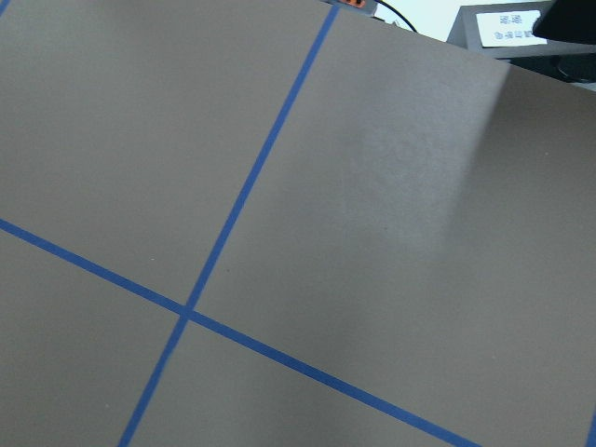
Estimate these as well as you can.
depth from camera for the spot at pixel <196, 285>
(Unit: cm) ~45.6 centimetres
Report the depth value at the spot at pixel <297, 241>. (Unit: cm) ~45.4 centimetres
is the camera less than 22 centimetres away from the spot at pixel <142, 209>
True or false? False
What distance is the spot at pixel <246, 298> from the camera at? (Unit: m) ~0.447 metres
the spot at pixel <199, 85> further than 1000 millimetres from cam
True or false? False
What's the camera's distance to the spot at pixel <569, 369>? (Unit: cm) ~39.4 centimetres
